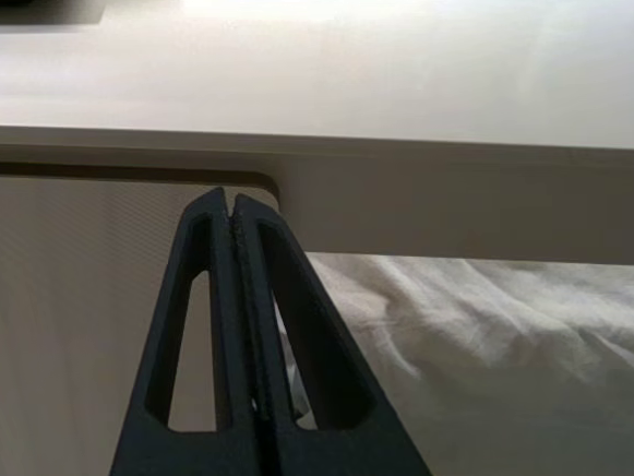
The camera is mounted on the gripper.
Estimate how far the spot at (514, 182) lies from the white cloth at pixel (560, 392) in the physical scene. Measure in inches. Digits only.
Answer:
16.3
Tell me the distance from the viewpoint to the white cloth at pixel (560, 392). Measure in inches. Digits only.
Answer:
32.5
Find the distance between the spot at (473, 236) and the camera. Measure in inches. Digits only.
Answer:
20.5
